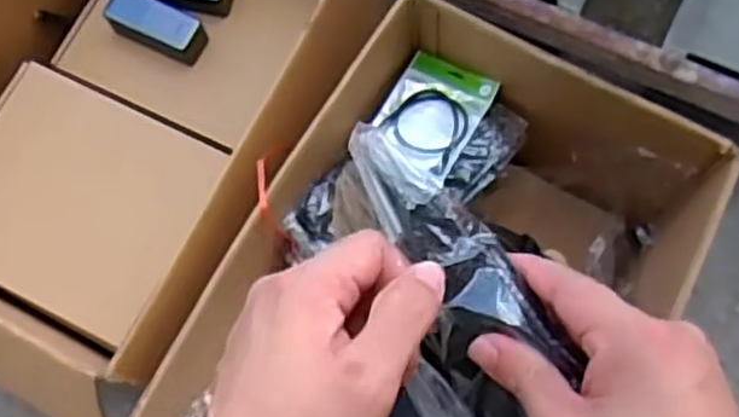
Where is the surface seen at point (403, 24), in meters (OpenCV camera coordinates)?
(0.042, -0.220, 0.981)

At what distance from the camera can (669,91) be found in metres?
1.344

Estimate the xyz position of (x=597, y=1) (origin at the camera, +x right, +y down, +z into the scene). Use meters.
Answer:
(0.433, -0.393, 1.540)

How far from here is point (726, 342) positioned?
4.688 ft

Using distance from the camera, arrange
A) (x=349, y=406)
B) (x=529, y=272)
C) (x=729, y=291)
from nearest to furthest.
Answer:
1. (x=349, y=406)
2. (x=529, y=272)
3. (x=729, y=291)

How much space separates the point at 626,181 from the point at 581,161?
0.072 m

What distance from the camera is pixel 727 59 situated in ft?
4.124

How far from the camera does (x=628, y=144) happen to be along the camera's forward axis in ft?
3.252

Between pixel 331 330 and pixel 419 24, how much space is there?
29.29 inches

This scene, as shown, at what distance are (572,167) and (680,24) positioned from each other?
1.163ft

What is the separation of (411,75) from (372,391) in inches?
31.77

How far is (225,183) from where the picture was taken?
895 millimetres

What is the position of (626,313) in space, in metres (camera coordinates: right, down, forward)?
(0.096, 0.039, 0.304)

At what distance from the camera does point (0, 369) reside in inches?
34.08

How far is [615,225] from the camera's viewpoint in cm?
112.4

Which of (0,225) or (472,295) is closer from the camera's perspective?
(472,295)

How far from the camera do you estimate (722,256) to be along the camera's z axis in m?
1.442

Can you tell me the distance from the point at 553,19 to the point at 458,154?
443mm

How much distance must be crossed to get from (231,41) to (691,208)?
63.4 cm

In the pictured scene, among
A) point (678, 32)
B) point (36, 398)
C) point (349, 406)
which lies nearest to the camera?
point (349, 406)

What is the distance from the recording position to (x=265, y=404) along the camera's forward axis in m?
0.294

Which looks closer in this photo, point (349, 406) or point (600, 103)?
point (349, 406)

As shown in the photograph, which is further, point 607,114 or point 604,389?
point 607,114
